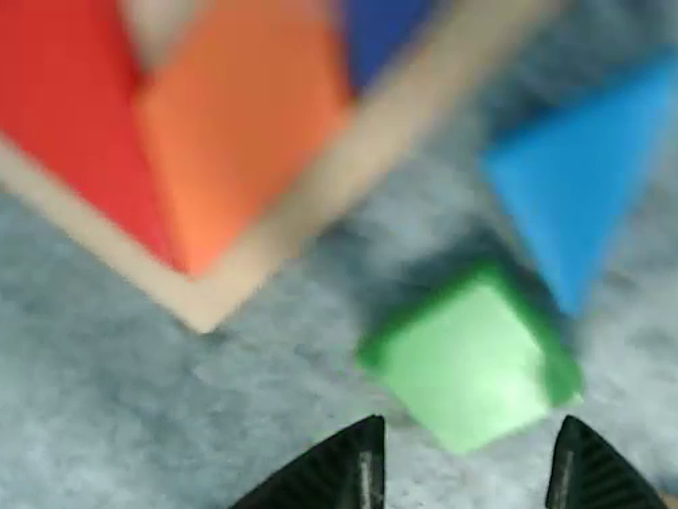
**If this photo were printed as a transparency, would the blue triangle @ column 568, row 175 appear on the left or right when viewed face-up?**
right

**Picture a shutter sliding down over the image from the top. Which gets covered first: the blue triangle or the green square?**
the blue triangle

